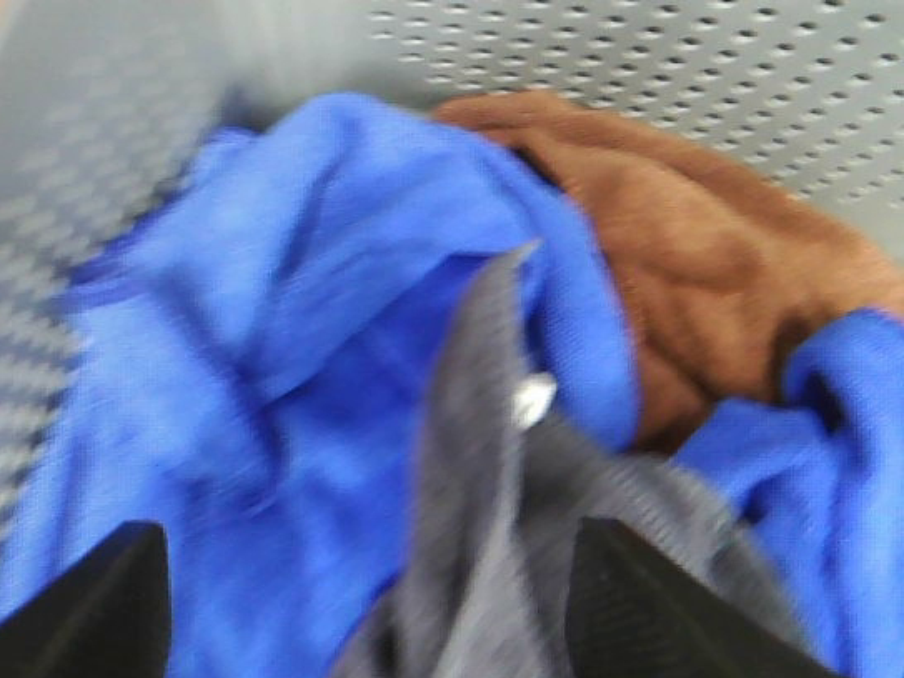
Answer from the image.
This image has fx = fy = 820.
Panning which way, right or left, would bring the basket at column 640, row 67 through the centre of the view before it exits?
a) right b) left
a) right

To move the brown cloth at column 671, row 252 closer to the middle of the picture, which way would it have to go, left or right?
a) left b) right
a) left

